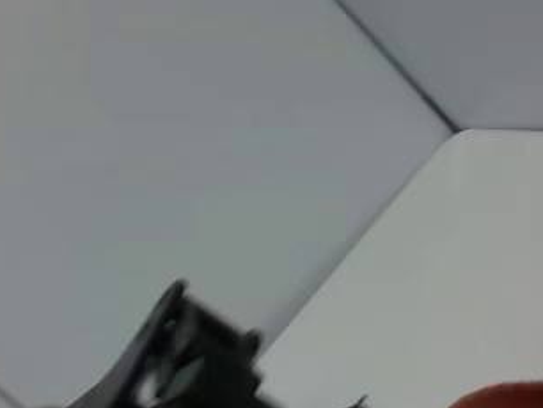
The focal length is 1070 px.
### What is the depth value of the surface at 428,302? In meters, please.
roughly 0.758 m

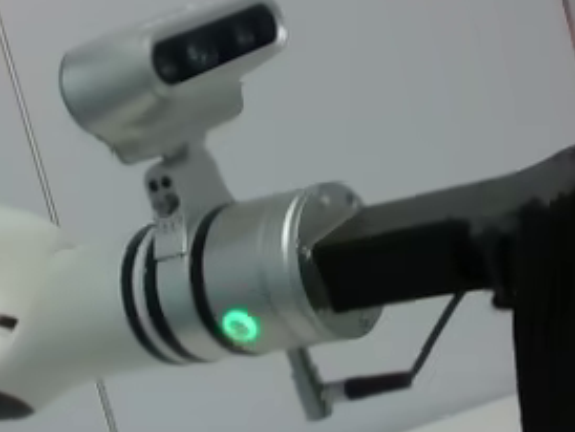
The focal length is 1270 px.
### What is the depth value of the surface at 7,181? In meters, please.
roughly 0.887 m

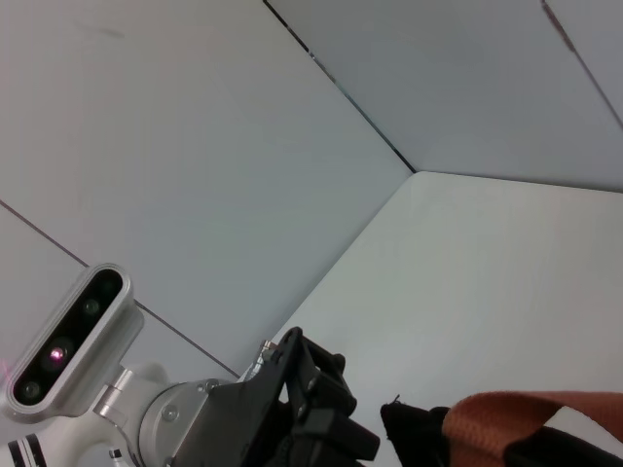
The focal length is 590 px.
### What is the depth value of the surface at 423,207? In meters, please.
roughly 0.823 m

